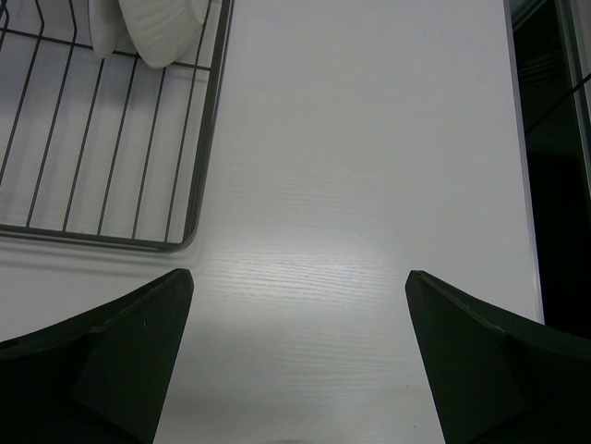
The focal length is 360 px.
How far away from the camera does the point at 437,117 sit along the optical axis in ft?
1.484

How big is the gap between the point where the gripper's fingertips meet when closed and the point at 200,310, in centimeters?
23.0

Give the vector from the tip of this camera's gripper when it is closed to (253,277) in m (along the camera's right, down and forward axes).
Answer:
(-0.046, 0.030, 0.218)

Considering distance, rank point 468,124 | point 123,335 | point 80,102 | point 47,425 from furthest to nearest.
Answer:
1. point 468,124
2. point 80,102
3. point 123,335
4. point 47,425

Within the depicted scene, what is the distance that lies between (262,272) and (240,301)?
3.6 centimetres

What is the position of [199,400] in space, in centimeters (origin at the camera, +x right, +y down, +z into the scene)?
(-9.4, 16.1, 33.3)

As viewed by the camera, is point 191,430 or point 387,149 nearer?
point 191,430

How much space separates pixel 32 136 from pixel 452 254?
457 millimetres

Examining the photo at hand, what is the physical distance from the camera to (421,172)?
16.97 inches

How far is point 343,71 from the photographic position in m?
0.440

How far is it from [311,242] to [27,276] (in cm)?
26.8

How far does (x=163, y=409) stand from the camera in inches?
12.83

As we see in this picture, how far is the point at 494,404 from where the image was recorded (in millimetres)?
82

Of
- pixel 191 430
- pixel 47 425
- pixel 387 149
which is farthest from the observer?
pixel 387 149

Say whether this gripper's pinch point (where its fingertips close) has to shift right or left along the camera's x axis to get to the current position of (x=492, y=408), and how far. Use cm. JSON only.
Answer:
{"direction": "right", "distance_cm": 4.7}

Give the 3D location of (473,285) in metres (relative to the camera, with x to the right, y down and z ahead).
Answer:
(0.196, 0.067, 0.414)

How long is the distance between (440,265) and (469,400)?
1.102 ft

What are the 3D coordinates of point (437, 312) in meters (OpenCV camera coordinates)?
(0.043, 0.027, 0.116)

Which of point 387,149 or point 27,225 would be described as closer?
point 27,225

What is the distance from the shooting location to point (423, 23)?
0.481 metres

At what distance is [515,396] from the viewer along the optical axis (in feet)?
0.243

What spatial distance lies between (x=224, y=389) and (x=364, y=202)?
0.787 ft

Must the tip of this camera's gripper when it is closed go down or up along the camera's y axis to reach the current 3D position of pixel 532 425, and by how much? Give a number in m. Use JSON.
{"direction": "down", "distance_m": 0.017}

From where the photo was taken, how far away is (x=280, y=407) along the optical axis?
0.346 metres

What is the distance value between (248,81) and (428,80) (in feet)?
0.754

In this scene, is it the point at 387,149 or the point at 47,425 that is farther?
the point at 387,149

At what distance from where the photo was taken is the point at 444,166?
0.439 meters
